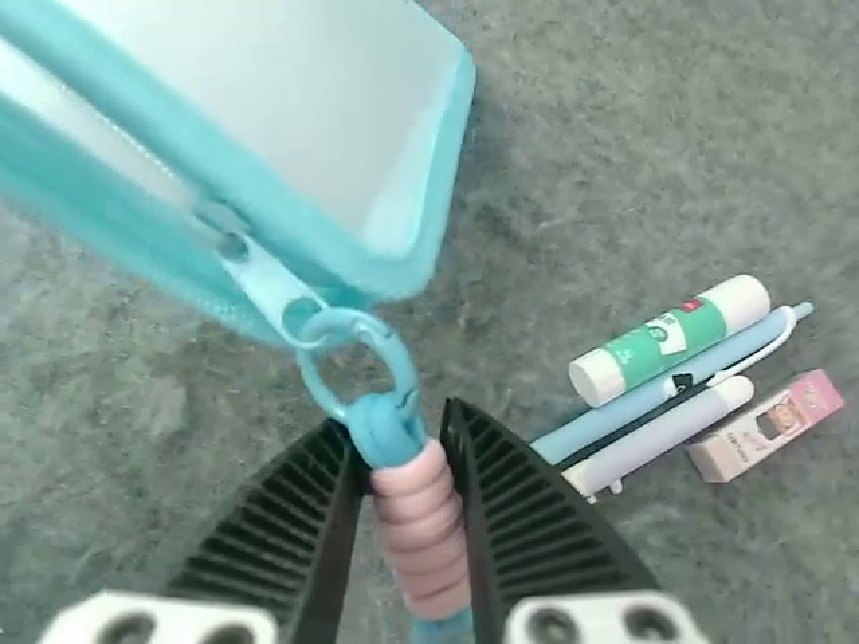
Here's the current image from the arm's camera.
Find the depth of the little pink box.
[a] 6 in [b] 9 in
b

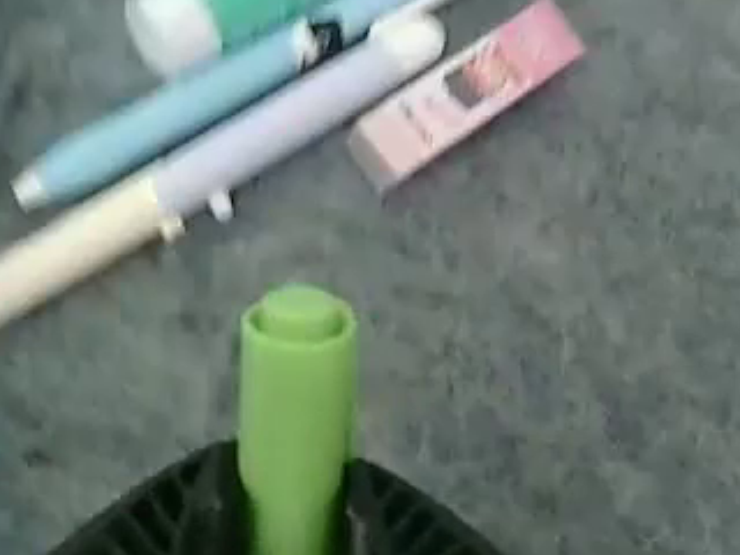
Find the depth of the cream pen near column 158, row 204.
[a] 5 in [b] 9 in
b

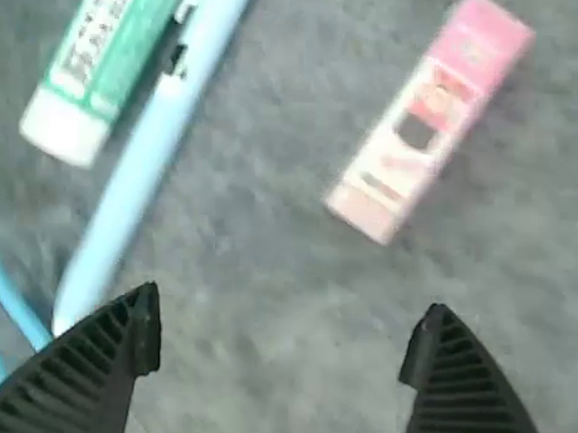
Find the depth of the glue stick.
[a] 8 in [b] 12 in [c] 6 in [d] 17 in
c

